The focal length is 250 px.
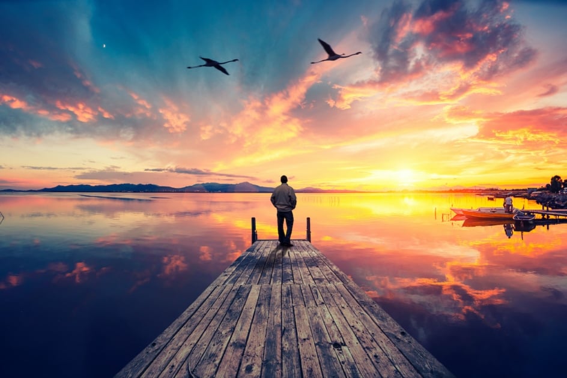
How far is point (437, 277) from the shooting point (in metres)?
12.4

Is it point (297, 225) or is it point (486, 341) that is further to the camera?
point (297, 225)

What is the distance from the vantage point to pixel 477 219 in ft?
112

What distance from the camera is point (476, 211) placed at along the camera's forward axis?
111 feet

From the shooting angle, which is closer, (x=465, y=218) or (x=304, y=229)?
(x=304, y=229)

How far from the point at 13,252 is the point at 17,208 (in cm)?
5030

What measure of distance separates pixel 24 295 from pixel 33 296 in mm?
479

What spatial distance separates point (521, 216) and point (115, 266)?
140 ft

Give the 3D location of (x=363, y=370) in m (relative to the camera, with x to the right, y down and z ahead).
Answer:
(0.94, 2.13, 2.94)

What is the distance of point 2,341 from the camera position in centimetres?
713

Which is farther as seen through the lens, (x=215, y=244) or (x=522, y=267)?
(x=215, y=244)

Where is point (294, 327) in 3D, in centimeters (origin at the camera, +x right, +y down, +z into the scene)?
(18, 221, 400)

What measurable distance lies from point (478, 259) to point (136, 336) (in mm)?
18925

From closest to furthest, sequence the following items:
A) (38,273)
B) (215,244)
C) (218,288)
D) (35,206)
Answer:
(218,288)
(38,273)
(215,244)
(35,206)

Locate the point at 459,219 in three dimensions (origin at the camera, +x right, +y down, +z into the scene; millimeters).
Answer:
(26475, 4571, 37781)

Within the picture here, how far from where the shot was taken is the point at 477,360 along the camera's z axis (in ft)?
21.5

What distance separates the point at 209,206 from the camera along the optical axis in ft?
209

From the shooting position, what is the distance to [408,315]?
867 centimetres

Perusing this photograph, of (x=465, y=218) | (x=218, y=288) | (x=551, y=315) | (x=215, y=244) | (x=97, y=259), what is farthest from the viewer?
(x=465, y=218)

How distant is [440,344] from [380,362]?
18.6 ft

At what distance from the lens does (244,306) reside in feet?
15.7

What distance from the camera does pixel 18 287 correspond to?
36.8ft

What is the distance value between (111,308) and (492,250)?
77.7 ft
